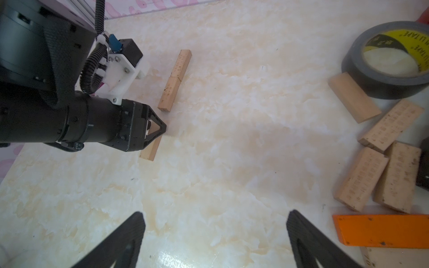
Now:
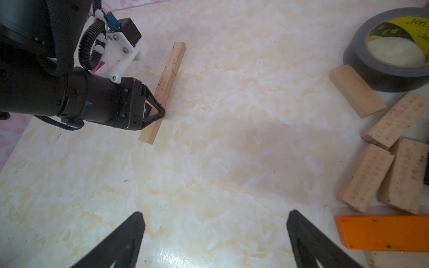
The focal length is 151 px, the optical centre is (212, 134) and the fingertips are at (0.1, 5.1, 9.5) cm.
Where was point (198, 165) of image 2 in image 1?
[203, 165]
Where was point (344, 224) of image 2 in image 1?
[342, 222]
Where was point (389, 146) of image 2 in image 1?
[383, 150]
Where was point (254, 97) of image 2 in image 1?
[256, 102]
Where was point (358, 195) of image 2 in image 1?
[354, 195]
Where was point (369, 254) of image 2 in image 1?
[364, 250]
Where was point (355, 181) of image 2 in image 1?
[352, 182]
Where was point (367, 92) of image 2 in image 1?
[363, 98]
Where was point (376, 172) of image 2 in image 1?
[371, 173]
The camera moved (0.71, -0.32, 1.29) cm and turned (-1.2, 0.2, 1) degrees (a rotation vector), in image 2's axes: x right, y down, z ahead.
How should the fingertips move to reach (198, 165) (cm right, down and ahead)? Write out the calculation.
In image 1: (203, 165)
Lens distortion: small
With the camera's turn undone = (203, 165) rotated by (1.2, -0.2, -1) degrees = (203, 162)
Disparity in x = 203 − 198 = 5 px, too small to triangulate
Depth ≈ 25.4 cm
Right of the camera ≈ -2.3 cm
Down from the camera ≈ 4.9 cm
Offset = (right, down, depth) − fingertips = (-2.3, 4.9, 25.4) − (0.1, 5.1, 9.5) = (-2.4, -0.2, 15.9) cm
Between the fingers? no
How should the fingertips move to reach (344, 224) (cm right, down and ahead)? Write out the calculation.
In image 1: (342, 222)
Lens distortion: small
With the camera's turn undone = (342, 222) rotated by (1.2, -0.2, -1) degrees = (341, 215)
Disparity in y = 215 − 224 = -9 px, too small to triangulate
Depth ≈ 16.9 cm
Right of the camera ≈ 14.9 cm
Down from the camera ≈ 9.5 cm
Offset = (right, down, depth) − fingertips = (14.9, 9.5, 16.9) − (0.1, 5.1, 9.5) = (14.8, 4.4, 7.4) cm
Between the fingers? no
